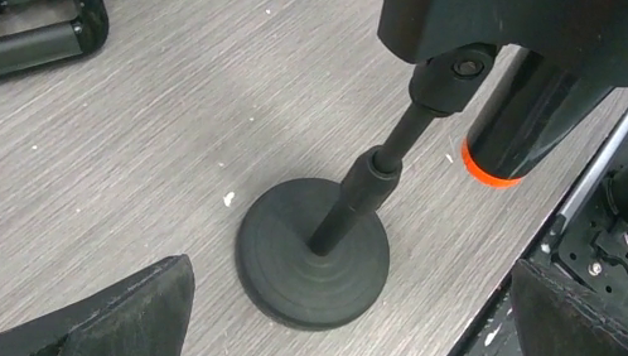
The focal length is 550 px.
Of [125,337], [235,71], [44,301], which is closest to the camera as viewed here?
[125,337]

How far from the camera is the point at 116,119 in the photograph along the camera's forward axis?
40.0 centimetres

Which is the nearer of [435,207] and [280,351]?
[280,351]

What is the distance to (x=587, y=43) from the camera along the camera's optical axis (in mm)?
151

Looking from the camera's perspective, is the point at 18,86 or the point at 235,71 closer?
the point at 18,86

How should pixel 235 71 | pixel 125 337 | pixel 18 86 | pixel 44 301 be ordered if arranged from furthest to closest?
pixel 235 71 > pixel 18 86 > pixel 44 301 > pixel 125 337

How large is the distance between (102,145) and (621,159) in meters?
0.438

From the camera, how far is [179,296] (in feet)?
0.463

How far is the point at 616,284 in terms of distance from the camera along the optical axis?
429 millimetres

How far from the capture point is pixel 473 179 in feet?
1.469

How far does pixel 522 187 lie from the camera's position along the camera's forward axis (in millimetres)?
456

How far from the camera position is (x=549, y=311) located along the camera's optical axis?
0.114 m

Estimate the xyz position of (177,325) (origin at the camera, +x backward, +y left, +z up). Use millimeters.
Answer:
(-139, 34, -37)

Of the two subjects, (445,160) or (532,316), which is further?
(445,160)

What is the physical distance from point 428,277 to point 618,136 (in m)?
0.257

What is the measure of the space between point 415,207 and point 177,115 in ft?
0.634

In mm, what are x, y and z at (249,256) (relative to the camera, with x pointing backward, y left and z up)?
(-365, 42, -53)

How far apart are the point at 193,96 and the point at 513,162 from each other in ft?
0.904

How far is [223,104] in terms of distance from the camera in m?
0.424

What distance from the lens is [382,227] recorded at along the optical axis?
1.309ft

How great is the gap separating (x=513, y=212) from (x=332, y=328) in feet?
0.610

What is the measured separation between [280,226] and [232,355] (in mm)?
90

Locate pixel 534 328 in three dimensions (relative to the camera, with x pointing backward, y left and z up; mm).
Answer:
(-124, -52, -36)
